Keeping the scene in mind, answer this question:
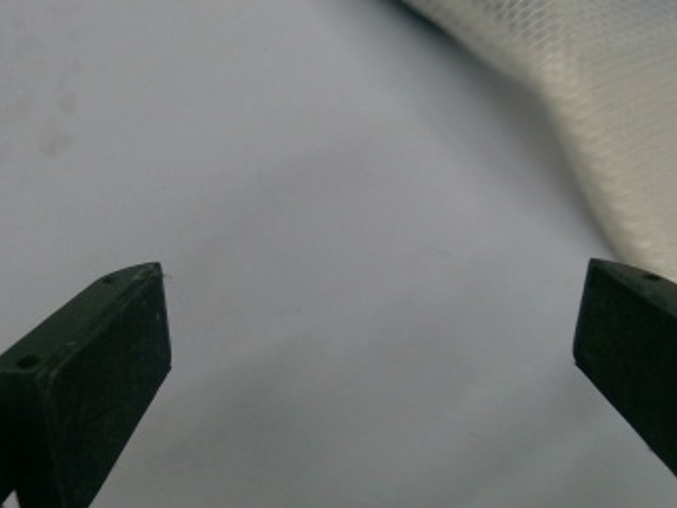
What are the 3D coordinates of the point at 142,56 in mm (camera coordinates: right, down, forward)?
(-89, -90, 205)

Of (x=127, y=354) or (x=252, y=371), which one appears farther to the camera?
(x=252, y=371)

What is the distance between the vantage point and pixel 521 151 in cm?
16.2

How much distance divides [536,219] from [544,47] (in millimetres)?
52

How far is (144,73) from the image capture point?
0.653ft

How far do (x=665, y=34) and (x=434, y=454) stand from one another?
0.152m

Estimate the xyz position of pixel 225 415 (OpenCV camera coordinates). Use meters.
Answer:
(-0.031, 0.044, 0.123)

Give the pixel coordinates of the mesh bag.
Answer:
(637, 117)

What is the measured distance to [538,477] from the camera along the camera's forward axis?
0.365 feet

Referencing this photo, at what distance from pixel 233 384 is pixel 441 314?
0.062 meters

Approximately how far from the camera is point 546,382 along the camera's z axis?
0.122m

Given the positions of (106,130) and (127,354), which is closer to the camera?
(127,354)

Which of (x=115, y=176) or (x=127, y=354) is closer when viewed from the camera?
(x=127, y=354)

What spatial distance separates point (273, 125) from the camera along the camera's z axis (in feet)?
0.580

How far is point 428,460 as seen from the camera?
115 millimetres

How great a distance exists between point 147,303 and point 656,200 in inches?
5.58

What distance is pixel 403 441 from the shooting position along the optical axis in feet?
0.384

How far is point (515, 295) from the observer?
0.444ft
